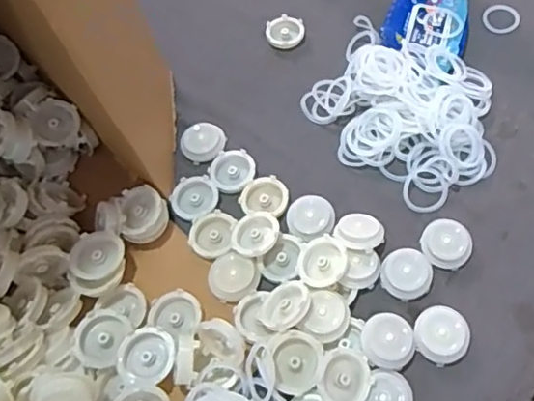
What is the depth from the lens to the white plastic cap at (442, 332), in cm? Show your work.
Opposite edges: (442, 305), (442, 366)
Actual size parallel to the image plane: about 6.5 cm
Size in pixels = 366 - 305 = 61 px
Focal length: about 550 px
Distance from the camera = focal length * actual size / size in pixels = 550 * 6.5 / 61 = 58.6 cm
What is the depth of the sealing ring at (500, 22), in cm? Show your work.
Opposite edges: (481, 19), (521, 19)
Actual size parallel to the image plane: about 6.1 cm
Size in pixels = 521 - 481 = 40 px
Distance from the camera = focal length * actual size / size in pixels = 550 * 6.1 / 40 = 83.9 cm
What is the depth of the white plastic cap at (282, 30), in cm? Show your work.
Opposite edges: (264, 32), (305, 32)
Actual size parallel to the image plane: about 6.3 cm
Size in pixels = 305 - 264 = 41 px
Distance from the camera = focal length * actual size / size in pixels = 550 * 6.3 / 41 = 84.5 cm
